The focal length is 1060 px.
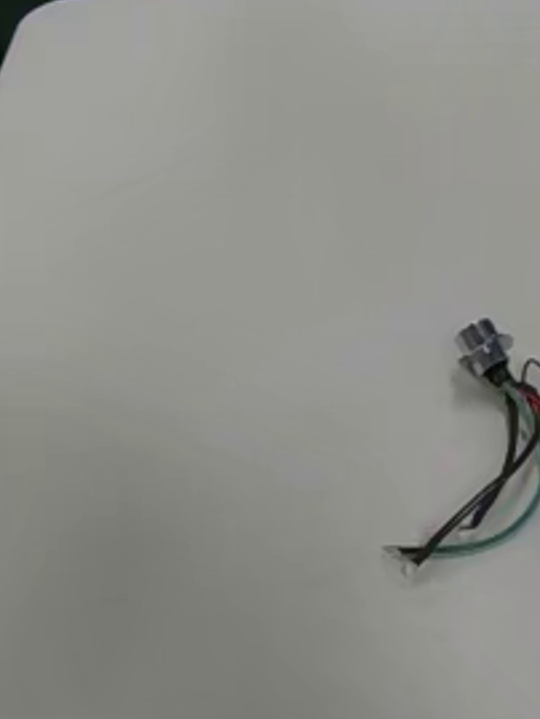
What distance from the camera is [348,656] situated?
53.9 cm

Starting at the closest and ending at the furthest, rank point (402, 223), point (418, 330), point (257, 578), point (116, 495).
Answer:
1. point (257, 578)
2. point (116, 495)
3. point (418, 330)
4. point (402, 223)

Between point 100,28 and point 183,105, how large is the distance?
0.206 meters

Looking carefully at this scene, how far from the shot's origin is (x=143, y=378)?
719mm

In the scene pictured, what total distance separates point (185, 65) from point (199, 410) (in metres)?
0.448

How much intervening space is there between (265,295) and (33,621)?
0.287m

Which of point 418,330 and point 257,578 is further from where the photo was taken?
point 418,330

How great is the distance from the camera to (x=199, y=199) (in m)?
0.857

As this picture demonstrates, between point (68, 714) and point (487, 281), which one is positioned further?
point (487, 281)

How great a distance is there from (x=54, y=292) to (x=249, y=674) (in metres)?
0.371

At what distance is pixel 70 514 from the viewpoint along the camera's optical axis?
2.113 ft

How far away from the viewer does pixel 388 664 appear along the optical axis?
0.530 meters

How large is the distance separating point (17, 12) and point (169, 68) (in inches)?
81.56

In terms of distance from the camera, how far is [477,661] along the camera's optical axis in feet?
1.713

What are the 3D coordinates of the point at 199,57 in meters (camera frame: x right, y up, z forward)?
(-0.065, 0.280, 1.024)

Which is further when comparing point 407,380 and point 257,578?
point 407,380

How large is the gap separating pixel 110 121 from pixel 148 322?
0.282 metres

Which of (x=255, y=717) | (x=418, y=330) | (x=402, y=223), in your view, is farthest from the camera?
(x=402, y=223)

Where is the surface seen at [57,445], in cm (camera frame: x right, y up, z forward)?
(-13.7, -5.7, 69.0)

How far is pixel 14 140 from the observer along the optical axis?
0.977 metres

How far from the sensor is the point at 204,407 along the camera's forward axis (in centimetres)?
68.9

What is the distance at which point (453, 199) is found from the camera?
79.9 cm

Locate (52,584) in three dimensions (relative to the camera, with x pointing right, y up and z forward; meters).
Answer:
(-0.126, -0.131, 0.609)
